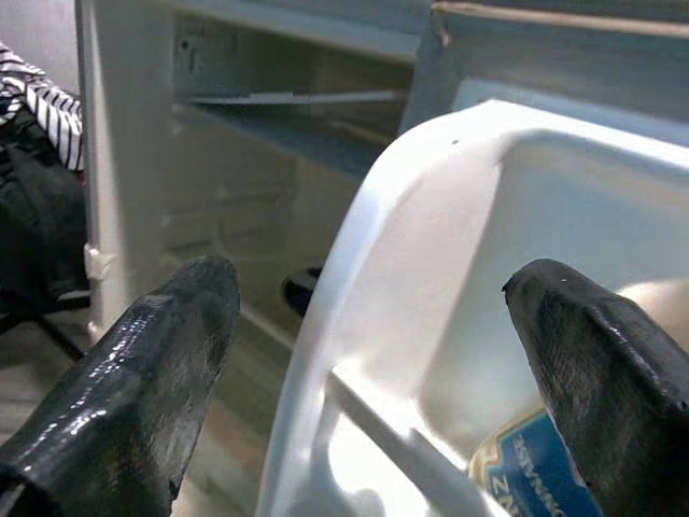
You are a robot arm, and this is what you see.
Find the depth of the blue label at pixel (x=526, y=473). Use centimeters. 12.6 cm.
distance from camera to the point at (x=618, y=109), in centimeters? 14.5 cm.
How far back from the lens is the point at (x=646, y=51), in centimeters? 13.7 cm.
How far away does the point at (x=632, y=364) sit from the point where this was shot, in centimeters? 6.3 cm.
